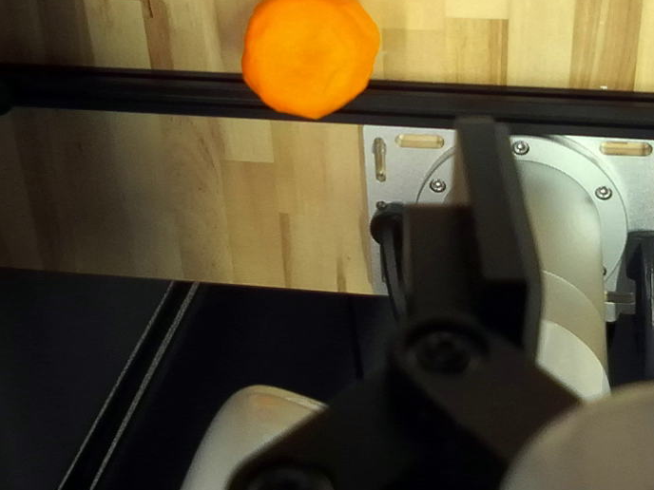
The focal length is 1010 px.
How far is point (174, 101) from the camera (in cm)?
59.6
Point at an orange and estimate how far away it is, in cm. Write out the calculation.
Position in the image: (313, 31)
Opposite edges: (255, 92), (359, 5)
Size in the image = √((359 − 255)² + (92 − 5)²) = 136 px
Actual size ≈ 7.1 cm
Depth = focal length × actual size / size in the image = 1010 × 7.1 / 136 = 52.7 cm
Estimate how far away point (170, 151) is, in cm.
63.4
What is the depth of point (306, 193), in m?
0.634
